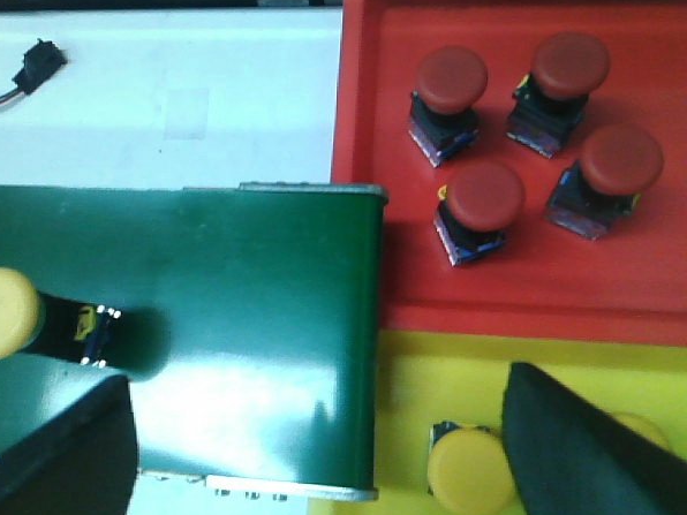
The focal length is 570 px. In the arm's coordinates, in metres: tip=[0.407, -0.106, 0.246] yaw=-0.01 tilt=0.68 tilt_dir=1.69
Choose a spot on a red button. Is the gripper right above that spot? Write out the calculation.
Red button: at (452, 74)
Where the gripper would land: (364, 430)
Gap right in the picture ≈ 0.056 m
Gap up in the picture ≈ 0.181 m
Picture right, in the arm's axes = (cos(yaw), sin(yaw)) = (cos(-0.01), sin(-0.01)) = (1.000, -0.010)
Picture up, in the arm's axes = (-sin(yaw), cos(yaw)) = (0.010, 1.000)
Move = gap right * picture right + gap up * picture up = 0.056 * (1.000, -0.010) + 0.181 * (0.010, 1.000) = (0.058, 0.180) m
New position = tip + move = (0.407, -0.106) + (0.058, 0.180) = (0.465, 0.074) m
Distance to move = sqrt(0.058^2 + 0.180^2) = 0.189 m
Lined up (within 0.02 m)? 0.189 >= 0.02, so no
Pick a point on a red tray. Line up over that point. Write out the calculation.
Red tray: at (555, 285)
Where the gripper would land: (364, 430)
Gap right in the picture ≈ 0.115 m
Gap up in the picture ≈ 0.083 m
Picture right, in the arm's axes = (cos(yaw), sin(yaw)) = (cos(-0.01), sin(-0.01)) = (1.000, -0.010)
Picture up, in the arm's axes = (-sin(yaw), cos(yaw)) = (0.010, 1.000)
Move = gap right * picture right + gap up * picture up = 0.115 * (1.000, -0.010) + 0.083 * (0.010, 1.000) = (0.116, 0.082) m
New position = tip + move = (0.407, -0.106) + (0.116, 0.082) = (0.523, -0.024) m
Distance to move = sqrt(0.116^2 + 0.082^2) = 0.142 m
Lined up before the move (within 0.02 m)? 0.142 >= 0.02, so no
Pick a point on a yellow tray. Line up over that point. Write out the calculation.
Yellow tray: at (437, 377)
Where the gripper would land: (364, 430)
Gap right in the picture ≈ 0.042 m
Gap up in the picture ≈ 0.030 m
Picture right, in the arm's axes = (cos(yaw), sin(yaw)) = (cos(-0.01), sin(-0.01)) = (1.000, -0.010)
Picture up, in the arm's axes = (-sin(yaw), cos(yaw)) = (0.010, 1.000)
Move = gap right * picture right + gap up * picture up = 0.042 * (1.000, -0.010) + 0.030 * (0.010, 1.000) = (0.042, 0.030) m
New position = tip + move = (0.407, -0.106) + (0.042, 0.030) = (0.449, -0.076) m
Distance to move = sqrt(0.042^2 + 0.030^2) = 0.052 m
Lined up before the move (within 0.02 m)? 0.052 >= 0.02, so no
